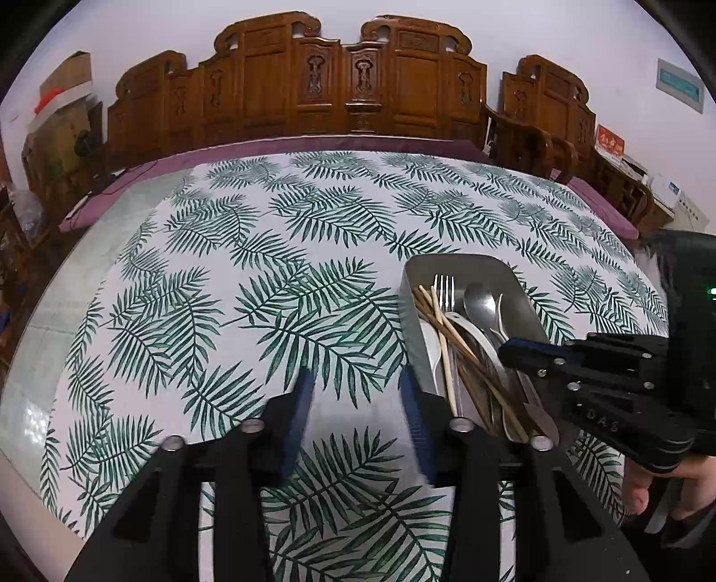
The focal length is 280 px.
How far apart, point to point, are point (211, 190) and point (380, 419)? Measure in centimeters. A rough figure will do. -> 53 cm.
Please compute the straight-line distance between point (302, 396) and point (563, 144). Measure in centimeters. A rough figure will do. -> 111 cm.
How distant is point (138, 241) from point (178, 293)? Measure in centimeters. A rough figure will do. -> 21 cm.
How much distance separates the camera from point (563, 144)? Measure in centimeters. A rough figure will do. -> 65 cm.
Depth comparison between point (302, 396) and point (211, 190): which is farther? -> Point (211, 190).
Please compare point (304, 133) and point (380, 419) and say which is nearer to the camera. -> Point (380, 419).
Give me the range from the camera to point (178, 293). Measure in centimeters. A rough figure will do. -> 29 cm.
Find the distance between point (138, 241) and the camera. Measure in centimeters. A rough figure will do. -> 37 cm.
